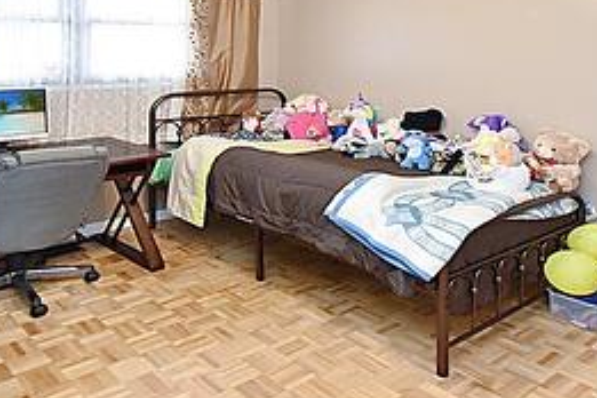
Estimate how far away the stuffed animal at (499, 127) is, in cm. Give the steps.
Endpoints: (466, 126), (527, 142)
Actual size ≈ 35.6 cm
Apparent size = √((527 - 466)² + (142 - 126)²) = 63 px
Focal length ≈ 650 px
Distance from the camera = focal length · actual size / apparent size = 650 · 35.6 / 63 = 367.3 cm
